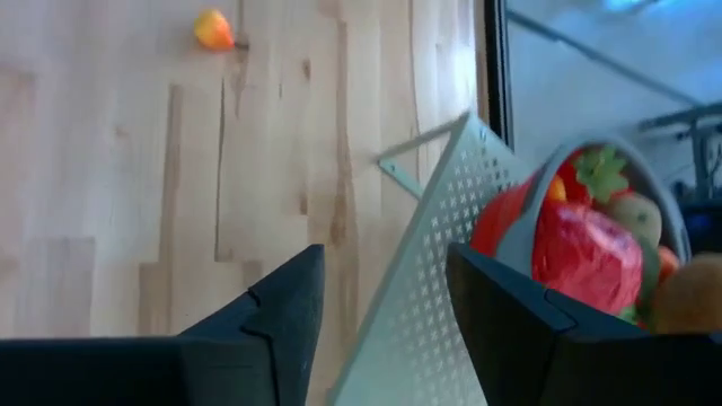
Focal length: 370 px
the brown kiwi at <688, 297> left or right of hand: Right.
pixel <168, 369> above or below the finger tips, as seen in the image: Below.
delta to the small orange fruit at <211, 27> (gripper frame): Left 14.0 cm, then up 8.5 cm, then forward 25.4 cm.
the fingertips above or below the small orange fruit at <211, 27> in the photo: Below.
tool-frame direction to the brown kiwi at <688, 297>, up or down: Down.
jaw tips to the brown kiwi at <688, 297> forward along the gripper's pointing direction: 11.2 cm.
